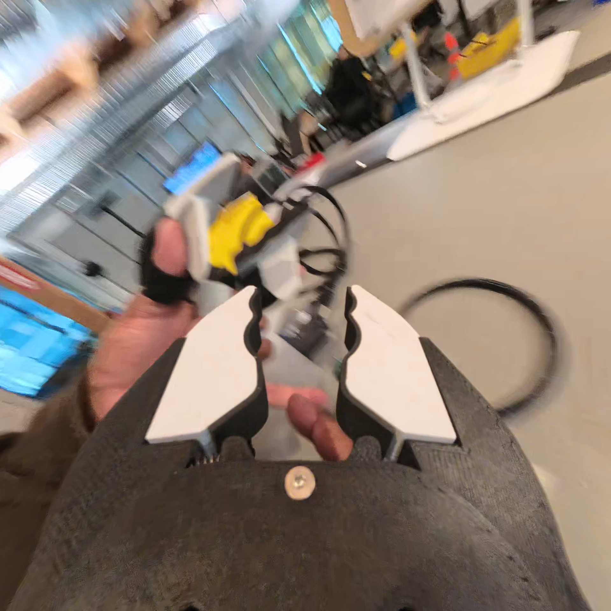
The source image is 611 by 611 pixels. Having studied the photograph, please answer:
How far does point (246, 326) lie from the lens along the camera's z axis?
9.8 centimetres

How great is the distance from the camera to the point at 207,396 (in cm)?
7.1

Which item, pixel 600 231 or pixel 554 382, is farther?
pixel 600 231

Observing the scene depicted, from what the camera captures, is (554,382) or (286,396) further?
(286,396)

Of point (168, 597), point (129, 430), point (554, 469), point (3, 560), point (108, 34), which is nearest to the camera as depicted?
point (168, 597)

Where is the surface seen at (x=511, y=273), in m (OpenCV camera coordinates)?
(0.160, -0.025, 0.200)

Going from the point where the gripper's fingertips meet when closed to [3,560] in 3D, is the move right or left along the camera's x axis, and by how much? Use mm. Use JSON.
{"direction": "left", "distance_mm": 228}

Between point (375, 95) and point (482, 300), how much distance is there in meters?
4.408

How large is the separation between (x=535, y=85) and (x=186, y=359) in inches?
19.67

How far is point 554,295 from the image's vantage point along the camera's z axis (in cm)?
17.1

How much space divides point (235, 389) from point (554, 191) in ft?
0.983

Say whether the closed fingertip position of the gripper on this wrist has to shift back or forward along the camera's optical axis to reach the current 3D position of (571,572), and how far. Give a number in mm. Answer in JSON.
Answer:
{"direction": "back", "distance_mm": 102}

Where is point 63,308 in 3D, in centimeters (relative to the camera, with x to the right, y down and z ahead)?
(-221.2, 3.1, 234.3)

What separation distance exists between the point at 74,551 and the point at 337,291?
1.013 ft

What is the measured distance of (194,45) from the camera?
14.756 feet

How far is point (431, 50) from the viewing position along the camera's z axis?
4594mm

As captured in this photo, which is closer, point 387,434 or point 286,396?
point 387,434

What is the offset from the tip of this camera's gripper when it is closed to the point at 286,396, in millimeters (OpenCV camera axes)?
(-14, 80, 56)

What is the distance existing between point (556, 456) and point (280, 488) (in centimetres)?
15.7

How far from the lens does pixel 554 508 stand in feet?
0.389

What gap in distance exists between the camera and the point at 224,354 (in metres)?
0.085

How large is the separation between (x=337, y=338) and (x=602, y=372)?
0.191 meters

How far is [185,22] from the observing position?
4.149 metres

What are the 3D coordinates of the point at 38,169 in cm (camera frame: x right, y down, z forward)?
(-355.5, -180.4, 340.7)

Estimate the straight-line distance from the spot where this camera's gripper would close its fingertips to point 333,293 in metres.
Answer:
0.175

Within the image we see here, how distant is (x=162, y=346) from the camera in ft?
0.633

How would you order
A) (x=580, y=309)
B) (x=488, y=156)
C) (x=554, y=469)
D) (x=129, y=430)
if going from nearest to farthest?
(x=129, y=430), (x=554, y=469), (x=580, y=309), (x=488, y=156)
